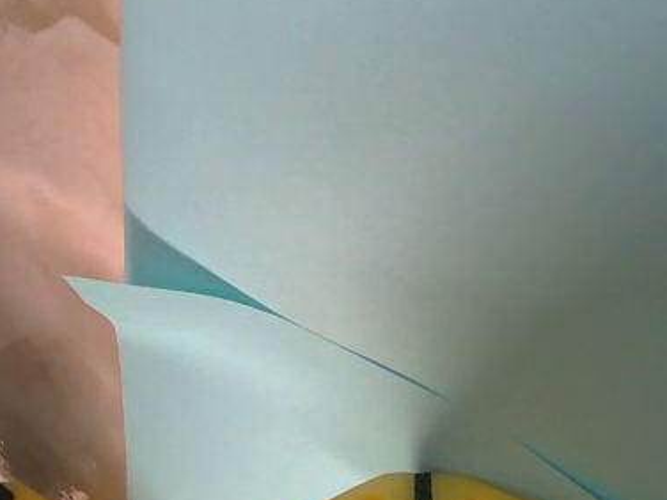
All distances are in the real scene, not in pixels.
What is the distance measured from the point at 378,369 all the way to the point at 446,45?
43 mm

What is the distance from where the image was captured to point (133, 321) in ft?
0.41

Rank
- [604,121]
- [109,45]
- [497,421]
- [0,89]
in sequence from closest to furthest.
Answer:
[604,121] < [497,421] < [109,45] < [0,89]

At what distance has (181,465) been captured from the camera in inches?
5.25

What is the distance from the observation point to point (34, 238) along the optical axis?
138 millimetres

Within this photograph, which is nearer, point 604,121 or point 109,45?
point 604,121

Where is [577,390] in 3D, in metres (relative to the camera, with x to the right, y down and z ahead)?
(0.026, 0.015, 0.073)

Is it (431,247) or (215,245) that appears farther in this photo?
(215,245)

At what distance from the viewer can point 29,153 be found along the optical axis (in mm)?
128

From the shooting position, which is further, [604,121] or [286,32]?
[286,32]

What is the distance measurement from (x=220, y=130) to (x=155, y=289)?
3.5cm

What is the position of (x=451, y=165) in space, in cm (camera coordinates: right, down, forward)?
(1.3, -0.9, 7.3)

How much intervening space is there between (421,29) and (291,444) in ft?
0.22

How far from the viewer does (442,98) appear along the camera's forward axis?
0.234 ft

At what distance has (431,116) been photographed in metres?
0.07

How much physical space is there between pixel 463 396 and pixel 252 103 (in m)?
0.04

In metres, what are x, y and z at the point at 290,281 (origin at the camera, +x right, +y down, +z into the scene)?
(-0.006, 0.004, 0.096)

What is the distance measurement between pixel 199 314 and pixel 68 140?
3.6cm

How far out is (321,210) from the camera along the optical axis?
0.287 ft

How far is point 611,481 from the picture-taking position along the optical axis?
74mm

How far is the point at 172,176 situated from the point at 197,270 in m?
0.01

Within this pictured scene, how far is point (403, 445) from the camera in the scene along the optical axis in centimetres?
9.3

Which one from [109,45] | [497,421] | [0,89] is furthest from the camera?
[0,89]
